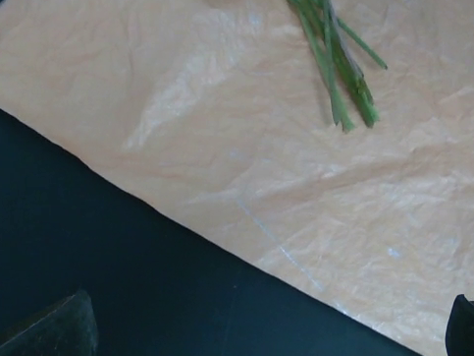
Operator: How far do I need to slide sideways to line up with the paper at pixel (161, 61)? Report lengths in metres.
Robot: left 0.099 meters
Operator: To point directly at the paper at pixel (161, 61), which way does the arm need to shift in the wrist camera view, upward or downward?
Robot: up
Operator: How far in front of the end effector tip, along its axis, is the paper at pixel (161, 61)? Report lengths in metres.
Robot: about 0.275 meters
